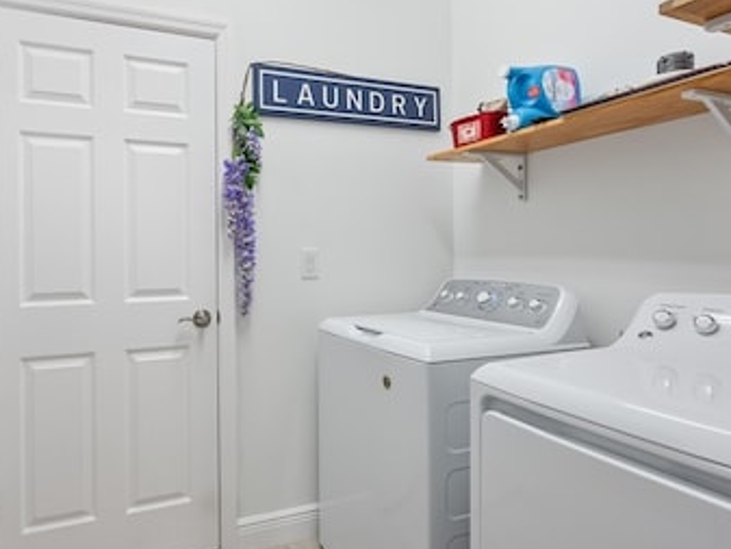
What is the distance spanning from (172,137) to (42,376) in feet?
3.15

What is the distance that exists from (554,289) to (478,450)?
0.81 meters

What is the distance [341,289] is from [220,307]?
1.75ft

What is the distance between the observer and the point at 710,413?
0.94 metres

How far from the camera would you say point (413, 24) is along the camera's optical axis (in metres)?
2.40

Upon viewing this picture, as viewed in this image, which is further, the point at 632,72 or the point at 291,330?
the point at 291,330

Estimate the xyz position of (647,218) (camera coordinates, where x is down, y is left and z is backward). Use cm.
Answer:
(-18, -81, -179)

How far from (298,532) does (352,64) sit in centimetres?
195

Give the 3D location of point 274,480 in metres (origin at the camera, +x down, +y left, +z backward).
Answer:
(0.82, 0.39, -2.11)

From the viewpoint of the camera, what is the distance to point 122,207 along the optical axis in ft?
5.72

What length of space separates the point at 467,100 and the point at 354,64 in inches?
21.1

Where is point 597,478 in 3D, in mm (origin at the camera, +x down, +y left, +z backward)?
(338, -367, -991)

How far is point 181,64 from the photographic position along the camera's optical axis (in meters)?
1.84

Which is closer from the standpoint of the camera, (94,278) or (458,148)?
(94,278)

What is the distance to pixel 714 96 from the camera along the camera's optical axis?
142 cm

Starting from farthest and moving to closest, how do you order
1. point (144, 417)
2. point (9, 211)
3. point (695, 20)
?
point (144, 417) > point (9, 211) > point (695, 20)

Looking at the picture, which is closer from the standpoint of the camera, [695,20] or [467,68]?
[695,20]

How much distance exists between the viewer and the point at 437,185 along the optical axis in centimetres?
247

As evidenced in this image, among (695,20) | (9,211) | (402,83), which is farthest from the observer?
(402,83)

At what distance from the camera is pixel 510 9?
2.21 meters

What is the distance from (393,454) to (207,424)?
757 mm

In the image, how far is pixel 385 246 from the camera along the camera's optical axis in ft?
7.67

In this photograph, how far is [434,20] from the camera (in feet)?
8.07
